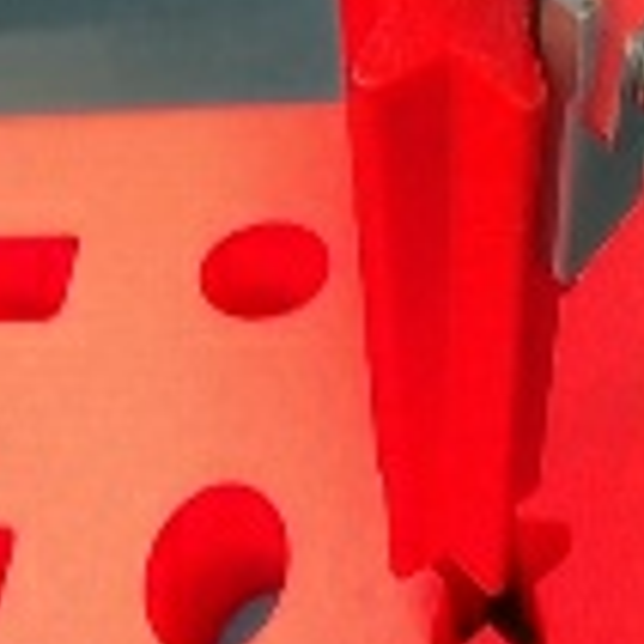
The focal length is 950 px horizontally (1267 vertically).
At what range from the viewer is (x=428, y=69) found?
121mm

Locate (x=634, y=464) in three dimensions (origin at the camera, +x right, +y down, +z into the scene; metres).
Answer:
(0.076, 0.026, 0.223)

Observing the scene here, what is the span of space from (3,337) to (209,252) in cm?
6.0

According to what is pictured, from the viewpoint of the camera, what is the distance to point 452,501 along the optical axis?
175 millimetres

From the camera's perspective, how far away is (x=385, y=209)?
0.133 meters

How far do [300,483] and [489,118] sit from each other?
0.132 m

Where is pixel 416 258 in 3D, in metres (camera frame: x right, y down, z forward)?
(0.014, -0.007, 0.140)

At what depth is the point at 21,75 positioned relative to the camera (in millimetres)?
418

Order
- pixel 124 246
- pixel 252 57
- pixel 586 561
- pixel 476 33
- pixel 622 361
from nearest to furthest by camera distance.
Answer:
pixel 476 33
pixel 586 561
pixel 622 361
pixel 124 246
pixel 252 57

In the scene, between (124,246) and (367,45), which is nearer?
(367,45)

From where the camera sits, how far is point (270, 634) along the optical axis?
0.733ft

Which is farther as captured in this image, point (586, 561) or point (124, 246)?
point (124, 246)

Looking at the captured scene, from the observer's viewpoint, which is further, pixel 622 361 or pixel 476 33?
pixel 622 361

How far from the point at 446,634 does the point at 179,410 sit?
0.277 feet

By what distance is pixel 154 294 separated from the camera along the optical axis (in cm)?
27.8

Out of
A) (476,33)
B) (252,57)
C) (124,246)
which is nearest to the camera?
(476,33)

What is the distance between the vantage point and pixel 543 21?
0.369ft

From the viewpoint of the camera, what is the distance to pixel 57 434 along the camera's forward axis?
0.863 feet

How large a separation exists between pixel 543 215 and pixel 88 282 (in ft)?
0.604

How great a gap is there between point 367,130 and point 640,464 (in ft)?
0.423

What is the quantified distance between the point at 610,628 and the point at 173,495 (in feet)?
0.364

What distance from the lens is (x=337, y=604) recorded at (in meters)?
0.224

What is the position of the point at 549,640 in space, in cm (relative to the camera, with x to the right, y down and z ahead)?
(5.1, 5.4, 20.8)
